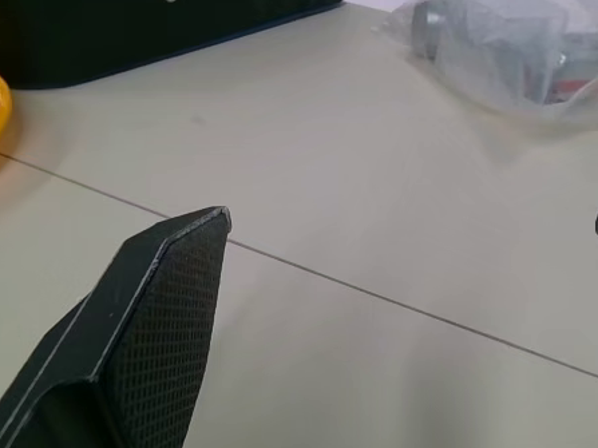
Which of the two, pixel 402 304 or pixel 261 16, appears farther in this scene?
pixel 261 16

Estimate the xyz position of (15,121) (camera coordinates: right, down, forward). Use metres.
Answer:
(-0.182, -0.067, 0.346)

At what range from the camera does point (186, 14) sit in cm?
43.7

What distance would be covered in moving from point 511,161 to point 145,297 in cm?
34.7

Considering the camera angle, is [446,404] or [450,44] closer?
[446,404]

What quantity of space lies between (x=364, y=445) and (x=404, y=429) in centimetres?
1.7

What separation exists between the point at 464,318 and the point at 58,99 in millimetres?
309

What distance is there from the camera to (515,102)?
38.0 cm

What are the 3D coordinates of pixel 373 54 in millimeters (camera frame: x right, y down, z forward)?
(72, -163, 494)

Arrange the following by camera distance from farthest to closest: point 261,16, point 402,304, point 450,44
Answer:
point 261,16 > point 450,44 > point 402,304

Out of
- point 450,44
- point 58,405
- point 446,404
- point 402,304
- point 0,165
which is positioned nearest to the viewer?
point 58,405

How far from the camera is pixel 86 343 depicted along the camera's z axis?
63mm

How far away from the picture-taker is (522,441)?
0.185 metres

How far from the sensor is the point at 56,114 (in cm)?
35.7

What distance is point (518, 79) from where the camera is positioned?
37.7 cm

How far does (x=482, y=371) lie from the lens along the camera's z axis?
21.4cm

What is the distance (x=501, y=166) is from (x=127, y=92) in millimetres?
276

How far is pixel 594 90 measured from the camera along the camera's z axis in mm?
387

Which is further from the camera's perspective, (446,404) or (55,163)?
(55,163)

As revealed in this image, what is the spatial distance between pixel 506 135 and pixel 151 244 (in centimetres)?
36.7

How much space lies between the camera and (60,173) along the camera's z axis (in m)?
0.306

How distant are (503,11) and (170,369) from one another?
40.6 cm

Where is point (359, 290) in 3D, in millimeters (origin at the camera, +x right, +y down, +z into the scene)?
(28, 31, 248)
